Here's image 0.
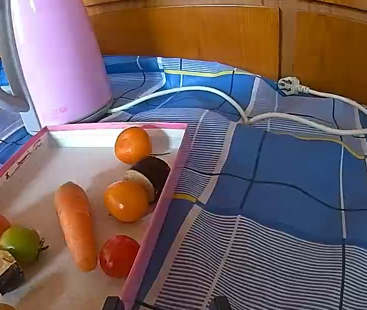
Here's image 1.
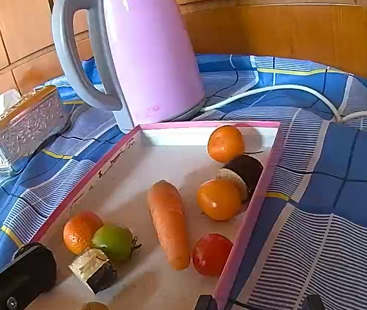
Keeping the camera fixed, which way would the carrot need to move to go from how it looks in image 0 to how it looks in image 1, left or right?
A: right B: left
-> A
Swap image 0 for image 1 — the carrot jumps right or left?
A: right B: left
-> A
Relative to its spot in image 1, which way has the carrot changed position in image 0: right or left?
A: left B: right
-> A
